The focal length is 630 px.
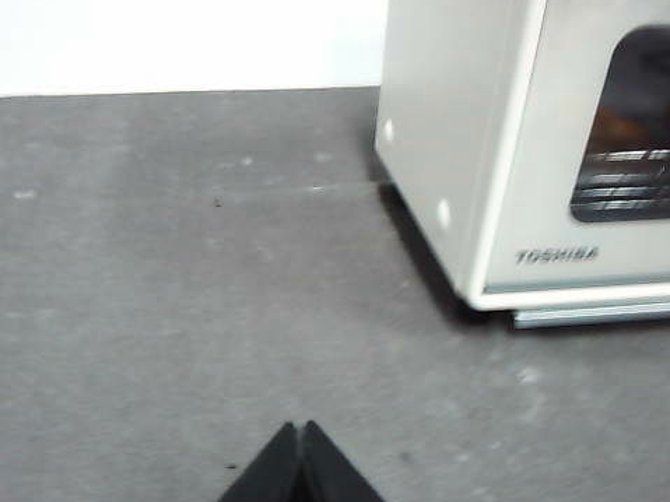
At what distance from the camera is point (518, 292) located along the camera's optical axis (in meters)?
0.322

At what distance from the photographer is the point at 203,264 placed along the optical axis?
40.0 cm

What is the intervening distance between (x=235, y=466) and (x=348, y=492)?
0.186m

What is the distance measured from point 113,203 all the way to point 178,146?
125 mm

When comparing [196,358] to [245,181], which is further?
[245,181]

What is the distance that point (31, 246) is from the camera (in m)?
0.411

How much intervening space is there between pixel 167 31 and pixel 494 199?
1.669 feet

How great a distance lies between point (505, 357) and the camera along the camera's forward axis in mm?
332

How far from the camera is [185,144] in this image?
581 millimetres

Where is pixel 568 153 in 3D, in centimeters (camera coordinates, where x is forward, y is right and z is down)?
(28.5, 10.1, -4.2)

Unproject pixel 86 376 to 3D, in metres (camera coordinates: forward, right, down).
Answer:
(0.304, -0.122, 0.062)

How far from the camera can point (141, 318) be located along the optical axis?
1.140 ft

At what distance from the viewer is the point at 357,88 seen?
0.748 m

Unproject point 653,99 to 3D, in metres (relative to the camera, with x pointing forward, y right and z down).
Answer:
(0.280, 0.134, -0.063)

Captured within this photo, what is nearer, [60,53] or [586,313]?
[586,313]

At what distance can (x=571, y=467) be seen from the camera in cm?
27.0

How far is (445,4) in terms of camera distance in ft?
1.099

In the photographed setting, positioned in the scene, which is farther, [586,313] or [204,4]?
[204,4]

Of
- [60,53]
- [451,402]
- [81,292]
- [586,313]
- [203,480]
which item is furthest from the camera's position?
[60,53]

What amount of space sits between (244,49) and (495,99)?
48.9cm

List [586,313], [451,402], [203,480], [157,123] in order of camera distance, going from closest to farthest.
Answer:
[203,480] → [451,402] → [586,313] → [157,123]

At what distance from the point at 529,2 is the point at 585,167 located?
7.9 centimetres

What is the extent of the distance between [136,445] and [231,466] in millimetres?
44
